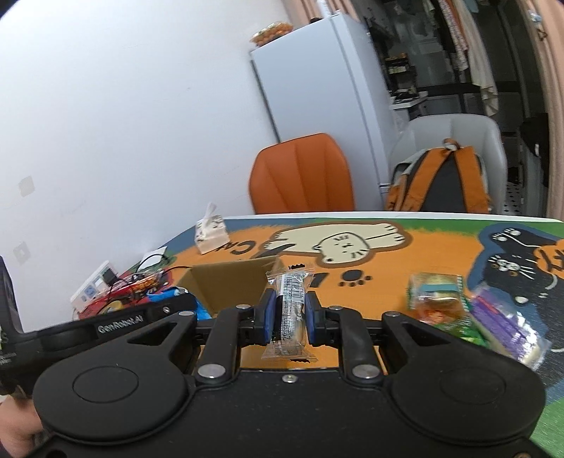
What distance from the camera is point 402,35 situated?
2325mm

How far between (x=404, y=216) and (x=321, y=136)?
0.740m

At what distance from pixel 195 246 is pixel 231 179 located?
474mm

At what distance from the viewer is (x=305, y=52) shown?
39.70 inches

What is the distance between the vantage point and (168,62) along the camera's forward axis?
0.840 m

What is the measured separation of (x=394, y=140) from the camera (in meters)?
1.268

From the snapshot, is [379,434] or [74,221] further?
[74,221]

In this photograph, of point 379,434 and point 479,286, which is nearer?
point 379,434

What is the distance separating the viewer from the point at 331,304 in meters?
0.379

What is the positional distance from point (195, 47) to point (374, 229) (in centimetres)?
109.9

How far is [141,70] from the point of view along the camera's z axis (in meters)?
0.761

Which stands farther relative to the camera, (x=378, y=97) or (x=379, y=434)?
(x=378, y=97)

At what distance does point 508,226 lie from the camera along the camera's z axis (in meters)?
0.375

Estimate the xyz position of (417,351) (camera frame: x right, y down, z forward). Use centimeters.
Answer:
(3.5, 3.3, 6.1)

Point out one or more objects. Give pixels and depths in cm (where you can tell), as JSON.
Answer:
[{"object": "box", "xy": [233, 282], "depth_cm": 37.8}, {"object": "purple packet", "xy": [507, 327]}, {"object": "clear-wrapped snack bar", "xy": [289, 306]}]

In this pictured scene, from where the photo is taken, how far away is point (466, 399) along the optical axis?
0.039 meters

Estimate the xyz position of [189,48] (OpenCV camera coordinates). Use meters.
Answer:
(-0.447, -0.821, 0.900)

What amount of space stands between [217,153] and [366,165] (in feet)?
2.207
